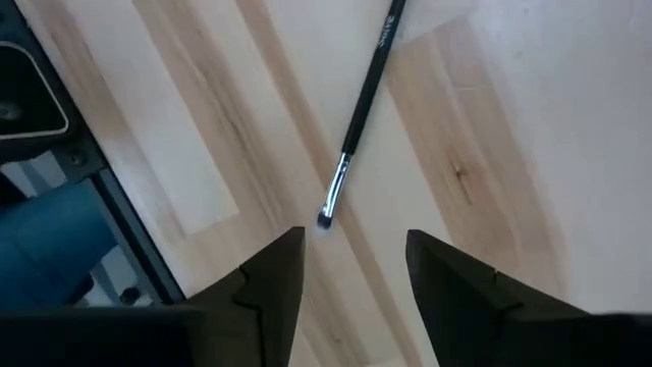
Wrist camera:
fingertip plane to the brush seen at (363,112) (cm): 4.6
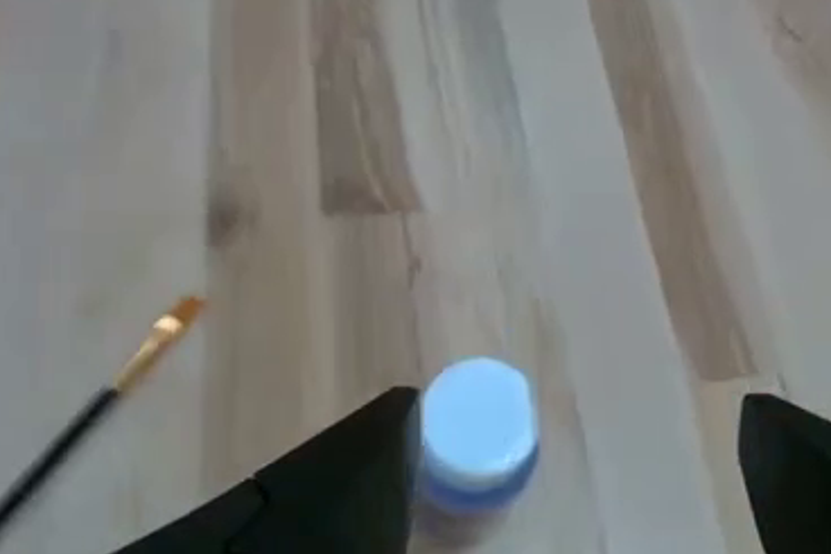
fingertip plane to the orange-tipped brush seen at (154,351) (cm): 13.9
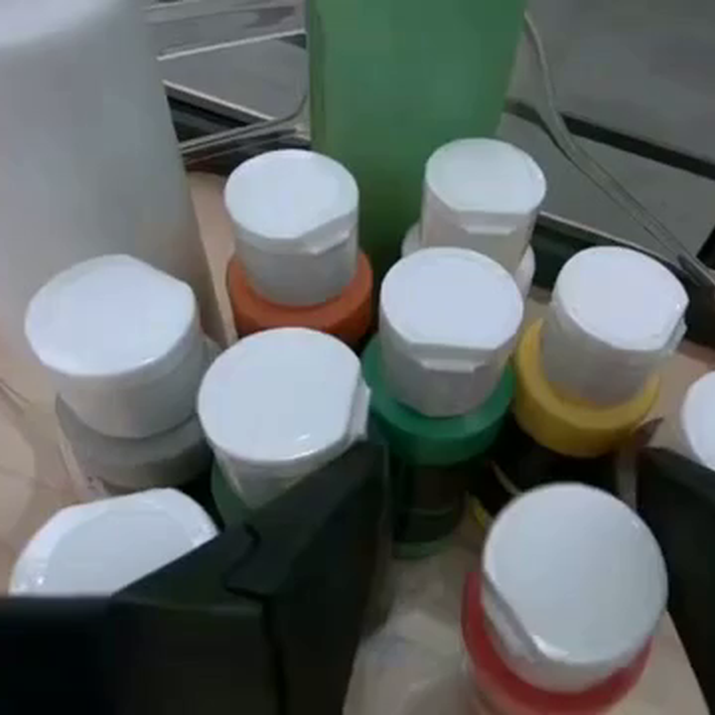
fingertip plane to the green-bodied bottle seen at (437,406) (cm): 2.0
